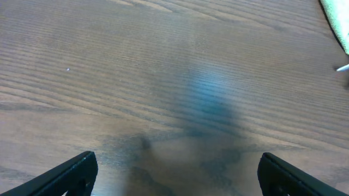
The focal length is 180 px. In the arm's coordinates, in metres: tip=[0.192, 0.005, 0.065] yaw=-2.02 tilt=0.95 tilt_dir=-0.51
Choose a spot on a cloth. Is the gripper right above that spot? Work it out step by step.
Cloth: pixel (337, 16)
Where the gripper would land: (166, 174)
Error right in the picture ≈ 0.269 m
Error up in the picture ≈ 0.239 m
Picture right, in the arm's axes = (cos(yaw), sin(yaw)) = (cos(-2.02), sin(-2.02)) = (-0.434, -0.901)
Picture up, in the arm's axes = (-sin(yaw), cos(yaw)) = (0.901, -0.434)
Move = error right × picture right + error up × picture up = 0.269 × (-0.434, -0.901) + 0.239 × (0.901, -0.434) = (0.099, -0.346) m
New position = tip + move = (0.192, 0.005) + (0.099, -0.346) = (0.291, -0.341) m
Length of the move = √(0.099² + (-0.346)²) = 0.360 m
Lined up (within 0.02 m)? 0.360 ≥ 0.02, so no
